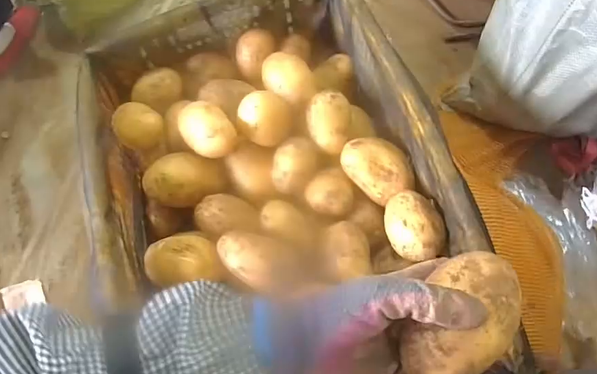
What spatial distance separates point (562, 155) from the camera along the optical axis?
2.307 feet

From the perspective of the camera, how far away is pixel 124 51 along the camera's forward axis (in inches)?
22.29

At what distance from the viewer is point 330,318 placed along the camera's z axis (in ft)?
0.735

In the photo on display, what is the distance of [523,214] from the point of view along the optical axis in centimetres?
58.6

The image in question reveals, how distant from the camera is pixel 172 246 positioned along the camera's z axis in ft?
1.539

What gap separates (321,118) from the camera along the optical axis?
0.510m

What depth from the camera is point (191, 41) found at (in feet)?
2.006

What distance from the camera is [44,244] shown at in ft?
2.262

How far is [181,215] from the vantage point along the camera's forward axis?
1.817ft
